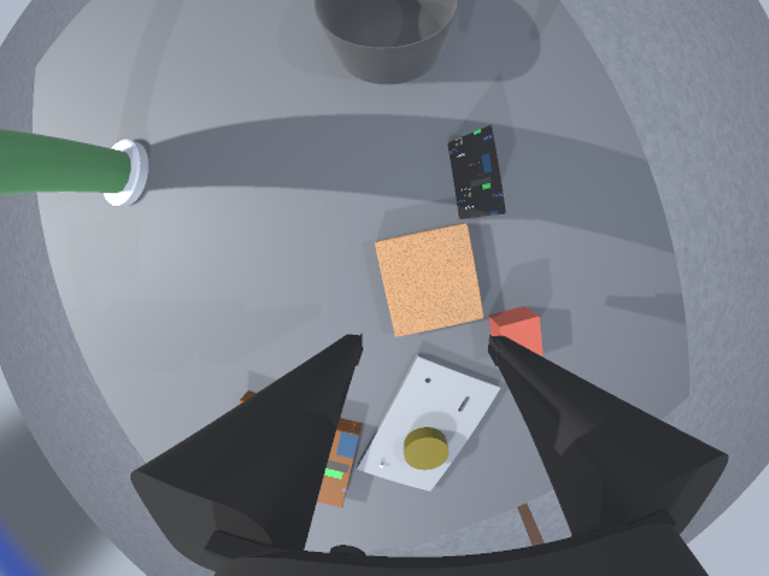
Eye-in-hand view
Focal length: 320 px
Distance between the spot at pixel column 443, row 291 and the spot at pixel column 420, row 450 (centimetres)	19 cm
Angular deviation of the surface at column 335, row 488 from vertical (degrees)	90°
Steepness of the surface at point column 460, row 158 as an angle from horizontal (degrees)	60°
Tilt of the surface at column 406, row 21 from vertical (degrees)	90°
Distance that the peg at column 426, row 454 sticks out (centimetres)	2 cm
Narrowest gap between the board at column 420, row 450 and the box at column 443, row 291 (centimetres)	3 cm
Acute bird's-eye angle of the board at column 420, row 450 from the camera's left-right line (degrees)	66°
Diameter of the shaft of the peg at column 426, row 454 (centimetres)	5 cm
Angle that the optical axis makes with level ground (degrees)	79°
